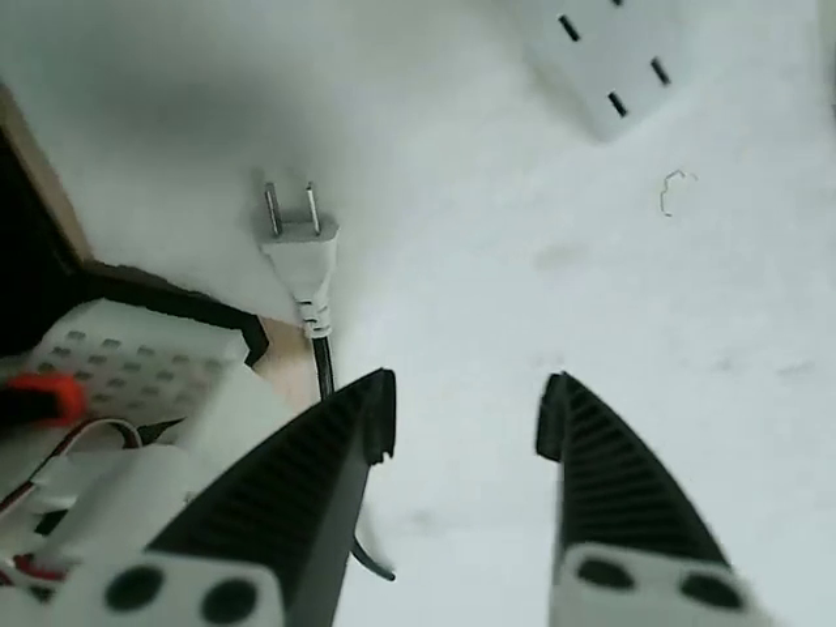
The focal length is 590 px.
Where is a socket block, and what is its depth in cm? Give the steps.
Position in the image: (606, 60)
Opposite edges: (532, 70), (686, 70)
Size in the image = 686 - 532 = 154 px
Real size ≈ 4.6 cm
Distance = focal length × real size / size in the image = 590 × 4.6 / 154 = 17.6 cm
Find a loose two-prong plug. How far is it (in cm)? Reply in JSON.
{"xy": [298, 247], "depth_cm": 18.9}
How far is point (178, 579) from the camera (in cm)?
7.4
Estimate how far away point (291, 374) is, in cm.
21.0
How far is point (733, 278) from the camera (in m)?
0.204
